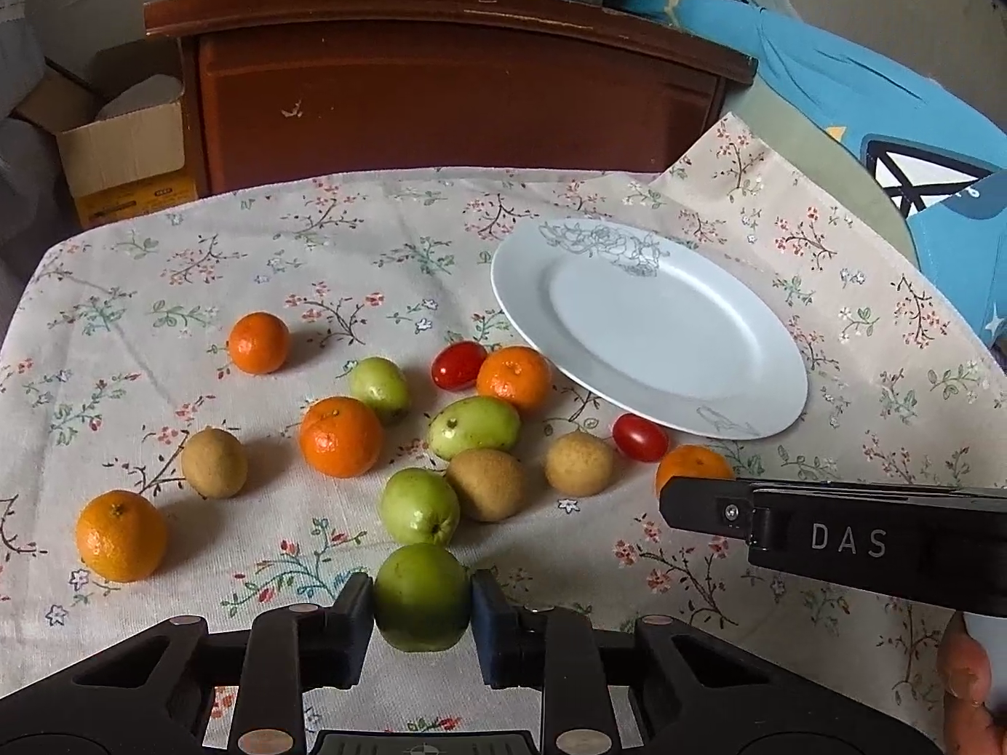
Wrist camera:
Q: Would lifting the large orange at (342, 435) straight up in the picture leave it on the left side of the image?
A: yes
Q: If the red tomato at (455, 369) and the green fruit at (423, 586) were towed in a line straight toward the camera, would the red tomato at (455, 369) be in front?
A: no
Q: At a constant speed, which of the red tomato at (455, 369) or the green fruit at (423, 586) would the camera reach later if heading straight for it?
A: the red tomato
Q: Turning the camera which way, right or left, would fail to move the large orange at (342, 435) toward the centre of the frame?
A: right
